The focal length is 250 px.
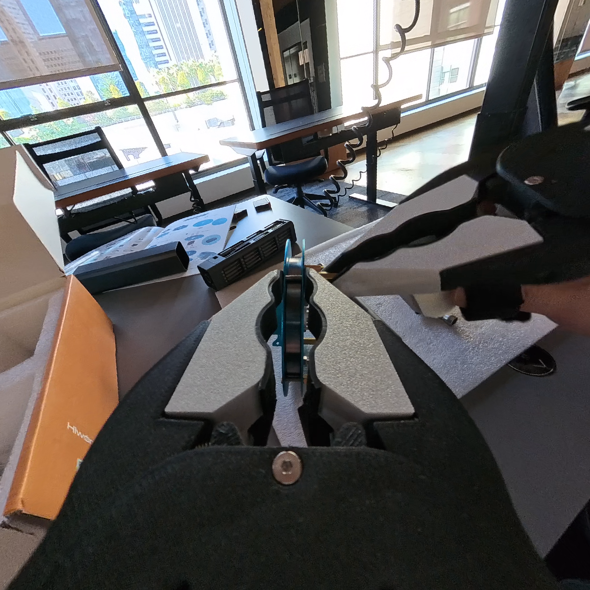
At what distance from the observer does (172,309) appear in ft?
1.168

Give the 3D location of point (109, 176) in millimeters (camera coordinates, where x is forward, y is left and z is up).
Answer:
(1392, 1043, 668)

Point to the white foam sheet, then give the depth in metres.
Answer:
[447, 344], 0.219 metres

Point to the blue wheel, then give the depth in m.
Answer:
(292, 319), 0.140 m

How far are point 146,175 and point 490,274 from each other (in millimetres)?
1387

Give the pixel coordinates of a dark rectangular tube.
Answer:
(134, 265)

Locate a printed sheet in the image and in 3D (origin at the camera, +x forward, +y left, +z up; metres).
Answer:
(198, 233), at (0.550, 0.215, 0.138)

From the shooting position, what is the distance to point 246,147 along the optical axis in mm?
1423

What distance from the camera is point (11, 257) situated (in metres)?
0.282

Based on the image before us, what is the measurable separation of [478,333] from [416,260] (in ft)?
0.489

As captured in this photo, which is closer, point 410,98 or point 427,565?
point 427,565

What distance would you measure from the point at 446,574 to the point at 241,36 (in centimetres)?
375.0

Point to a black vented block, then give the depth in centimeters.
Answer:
(249, 255), 37.9 centimeters

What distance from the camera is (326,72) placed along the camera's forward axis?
10.662 ft

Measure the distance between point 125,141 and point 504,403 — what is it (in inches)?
146.49

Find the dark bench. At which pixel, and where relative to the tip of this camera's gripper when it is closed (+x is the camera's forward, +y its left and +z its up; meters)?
[159,309], offset (0.208, 0.196, -0.036)

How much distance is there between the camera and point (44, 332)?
23.1 cm

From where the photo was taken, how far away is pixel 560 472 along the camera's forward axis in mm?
143

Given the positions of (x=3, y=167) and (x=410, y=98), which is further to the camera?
(x=410, y=98)

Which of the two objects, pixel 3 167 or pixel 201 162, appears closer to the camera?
pixel 3 167

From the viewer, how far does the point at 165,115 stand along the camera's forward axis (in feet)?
9.182

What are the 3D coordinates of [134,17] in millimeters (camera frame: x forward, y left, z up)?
(2352, 1523, 2633)

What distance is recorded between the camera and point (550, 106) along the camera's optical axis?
589 millimetres
